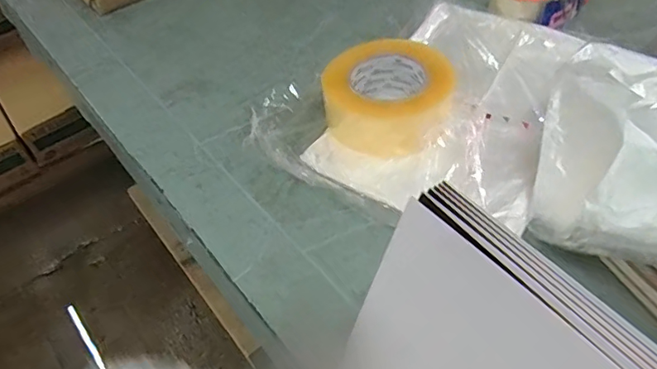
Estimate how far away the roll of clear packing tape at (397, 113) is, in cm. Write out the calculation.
Edges: (321, 89), (454, 89)
True span ≈ 13.8 cm
Span in the image = 454 - 321 = 133 px
Focal length ≈ 500 px
Distance from the camera = focal length * true span / span in the image = 500 * 13.8 / 133 = 51.9 cm
